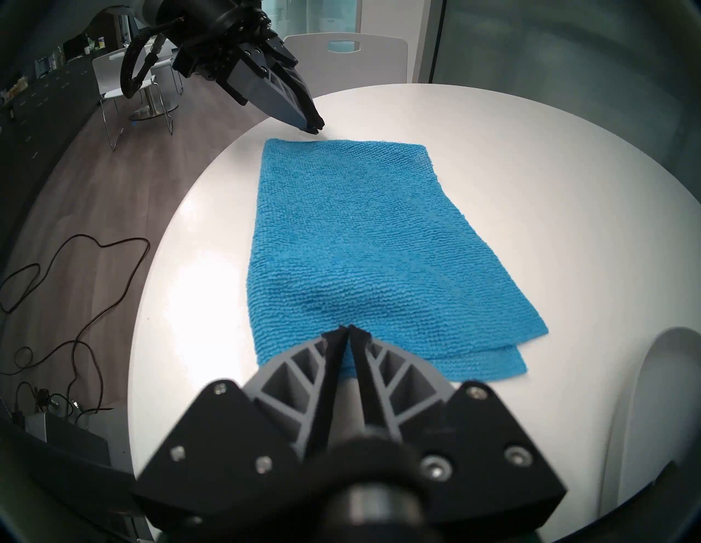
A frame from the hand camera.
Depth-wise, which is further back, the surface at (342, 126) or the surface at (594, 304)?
the surface at (342, 126)
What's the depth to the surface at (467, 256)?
6.4 inches
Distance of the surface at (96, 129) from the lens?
92.7 inches
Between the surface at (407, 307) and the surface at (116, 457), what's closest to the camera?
the surface at (407, 307)
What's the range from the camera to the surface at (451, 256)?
6.3 inches
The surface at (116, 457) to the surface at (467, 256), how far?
37.3 inches
